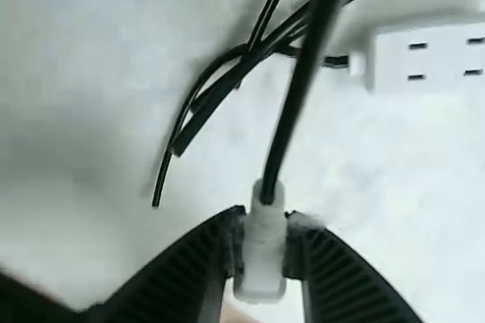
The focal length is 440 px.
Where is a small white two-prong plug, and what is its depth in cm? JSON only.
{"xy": [261, 260], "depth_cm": 12.3}
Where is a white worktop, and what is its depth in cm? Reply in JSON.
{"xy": [61, 50], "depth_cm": 19.1}
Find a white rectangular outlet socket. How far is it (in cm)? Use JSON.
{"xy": [424, 54], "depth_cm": 17.2}
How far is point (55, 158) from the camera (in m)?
0.212
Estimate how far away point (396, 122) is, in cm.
20.3
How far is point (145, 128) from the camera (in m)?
0.206
